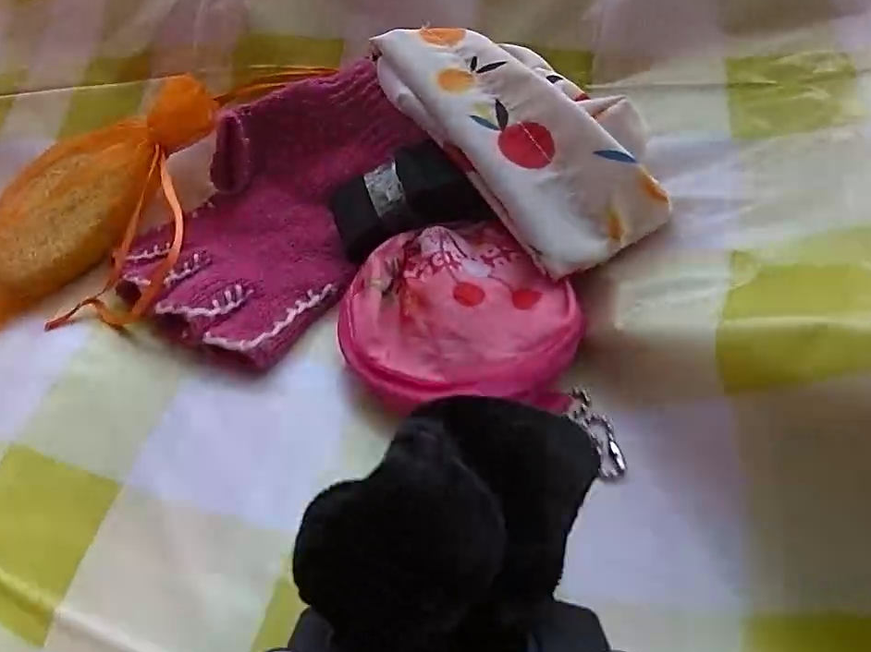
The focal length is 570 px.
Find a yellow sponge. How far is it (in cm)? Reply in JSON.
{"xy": [74, 223], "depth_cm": 19.4}
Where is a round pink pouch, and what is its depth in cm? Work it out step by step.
Location: (458, 307)
Edge pixels: (337, 320), (584, 315)
Size in pixels = √((584 − 337)² + (320 − 315)²) = 247 px
Actual size ≈ 7.1 cm
Depth = focal length × actual size ÷ size in pixels = 570 × 7.1 ÷ 247 = 16.4 cm
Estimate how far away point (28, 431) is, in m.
0.152
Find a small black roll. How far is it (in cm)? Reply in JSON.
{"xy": [398, 196], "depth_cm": 17.3}
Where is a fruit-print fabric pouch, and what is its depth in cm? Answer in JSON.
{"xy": [536, 131], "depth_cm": 16.2}
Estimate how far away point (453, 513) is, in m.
0.081
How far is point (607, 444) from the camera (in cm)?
15.1
